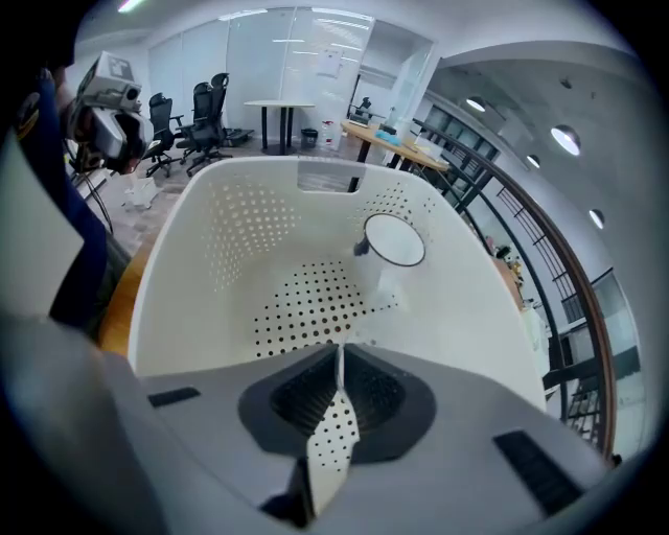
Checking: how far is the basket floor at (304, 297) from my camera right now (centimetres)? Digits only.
20.4

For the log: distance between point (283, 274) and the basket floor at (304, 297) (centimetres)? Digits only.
4.5

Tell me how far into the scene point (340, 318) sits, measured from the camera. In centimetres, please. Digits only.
20.0

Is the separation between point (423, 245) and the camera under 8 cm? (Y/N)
N

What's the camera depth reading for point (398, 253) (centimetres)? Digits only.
16.5

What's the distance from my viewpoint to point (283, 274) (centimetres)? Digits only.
21.3

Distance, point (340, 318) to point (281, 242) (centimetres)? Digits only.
12.9

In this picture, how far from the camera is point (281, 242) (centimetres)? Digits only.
20.7

